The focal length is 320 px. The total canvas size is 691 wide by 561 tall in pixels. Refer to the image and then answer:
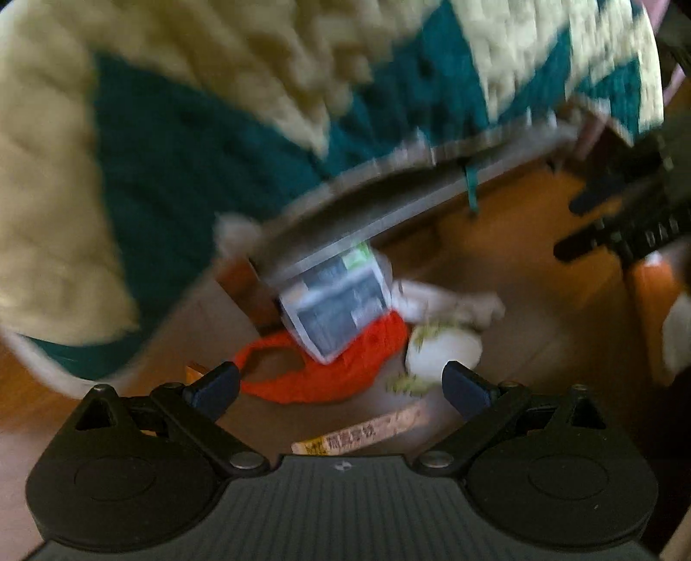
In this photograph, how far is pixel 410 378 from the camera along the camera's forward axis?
332 mm

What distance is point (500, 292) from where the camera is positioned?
0.381 metres

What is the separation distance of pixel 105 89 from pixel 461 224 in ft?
1.410

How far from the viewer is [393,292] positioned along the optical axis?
360 millimetres

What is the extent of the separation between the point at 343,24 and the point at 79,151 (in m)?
0.110

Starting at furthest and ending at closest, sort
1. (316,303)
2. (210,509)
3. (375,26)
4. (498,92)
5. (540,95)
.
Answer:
(316,303), (540,95), (498,92), (375,26), (210,509)

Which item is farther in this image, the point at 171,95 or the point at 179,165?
the point at 179,165

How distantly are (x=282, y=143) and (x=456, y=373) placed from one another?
132mm

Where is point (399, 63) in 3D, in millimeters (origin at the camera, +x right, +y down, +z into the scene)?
(28, -108, 127)

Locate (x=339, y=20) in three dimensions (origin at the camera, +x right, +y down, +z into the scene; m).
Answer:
(0.000, -0.106, 0.096)

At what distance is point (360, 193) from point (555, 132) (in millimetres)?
347

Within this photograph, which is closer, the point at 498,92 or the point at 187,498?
the point at 187,498

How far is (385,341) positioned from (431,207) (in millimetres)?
144

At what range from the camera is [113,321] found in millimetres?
109

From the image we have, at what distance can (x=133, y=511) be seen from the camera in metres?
0.036

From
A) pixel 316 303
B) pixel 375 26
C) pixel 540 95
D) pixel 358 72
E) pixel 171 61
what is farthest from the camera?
pixel 316 303

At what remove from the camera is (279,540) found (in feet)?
0.123

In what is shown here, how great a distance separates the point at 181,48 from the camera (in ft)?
0.258

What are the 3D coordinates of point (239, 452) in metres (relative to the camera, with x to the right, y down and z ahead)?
(-0.023, 0.037, 0.063)

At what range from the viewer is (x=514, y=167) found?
0.346 meters

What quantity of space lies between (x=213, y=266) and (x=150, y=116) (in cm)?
8.7

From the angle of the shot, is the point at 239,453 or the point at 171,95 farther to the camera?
the point at 171,95

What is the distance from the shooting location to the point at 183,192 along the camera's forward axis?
121mm
